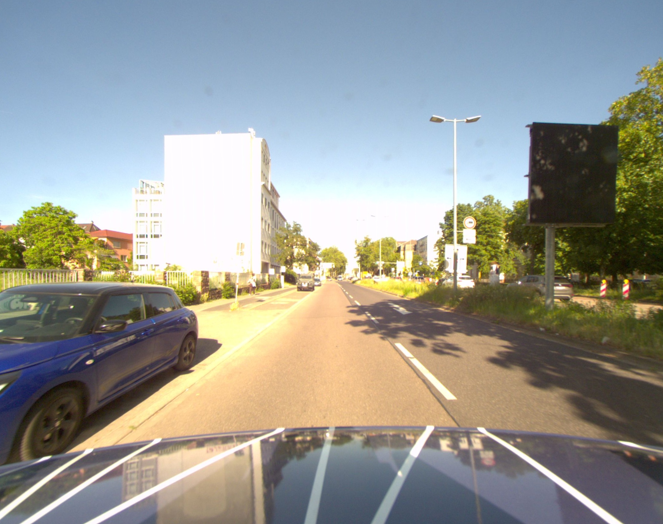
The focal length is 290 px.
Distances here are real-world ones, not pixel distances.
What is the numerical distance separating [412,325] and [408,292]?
1080cm

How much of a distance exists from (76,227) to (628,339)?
63.9m

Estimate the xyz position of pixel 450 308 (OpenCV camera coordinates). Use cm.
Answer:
(520, 204, 1262)

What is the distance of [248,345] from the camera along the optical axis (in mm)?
7260

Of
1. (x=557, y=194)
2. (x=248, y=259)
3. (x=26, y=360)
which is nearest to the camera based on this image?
(x=26, y=360)

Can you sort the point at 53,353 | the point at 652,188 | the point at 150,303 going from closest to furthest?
the point at 53,353 → the point at 150,303 → the point at 652,188

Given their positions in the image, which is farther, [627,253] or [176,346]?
[627,253]

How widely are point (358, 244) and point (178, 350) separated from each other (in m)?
56.6

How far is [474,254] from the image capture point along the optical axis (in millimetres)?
46058

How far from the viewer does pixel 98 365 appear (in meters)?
2.99

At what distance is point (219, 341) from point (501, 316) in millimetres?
8370

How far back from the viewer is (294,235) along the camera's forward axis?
4875 cm

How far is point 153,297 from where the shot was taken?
4481mm

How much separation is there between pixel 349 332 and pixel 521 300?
6.43 m

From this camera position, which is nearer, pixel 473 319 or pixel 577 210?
pixel 577 210

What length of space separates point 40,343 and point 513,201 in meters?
39.7

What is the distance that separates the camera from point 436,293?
609 inches

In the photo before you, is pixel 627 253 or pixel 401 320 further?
pixel 627 253

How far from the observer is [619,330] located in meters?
5.78

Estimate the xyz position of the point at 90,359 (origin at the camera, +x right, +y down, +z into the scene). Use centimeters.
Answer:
(-250, 101, 296)

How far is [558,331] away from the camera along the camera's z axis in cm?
672

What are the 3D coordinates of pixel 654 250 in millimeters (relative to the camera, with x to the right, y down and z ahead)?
(29247, -934, 26351)

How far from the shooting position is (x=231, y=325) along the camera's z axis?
9984mm
